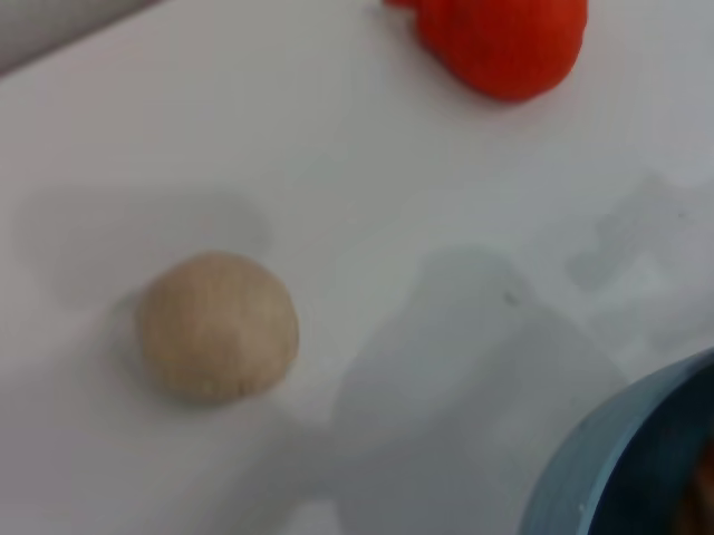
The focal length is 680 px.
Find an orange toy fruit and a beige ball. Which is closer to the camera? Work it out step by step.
Orange toy fruit: pixel (511, 49), depth ~ 32.7 cm
Beige ball: pixel (216, 320), depth ~ 25.5 cm
Depths: 25.5 < 32.7
Closer: beige ball
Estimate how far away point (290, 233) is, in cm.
32.4
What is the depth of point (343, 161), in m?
0.342
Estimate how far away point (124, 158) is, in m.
0.321
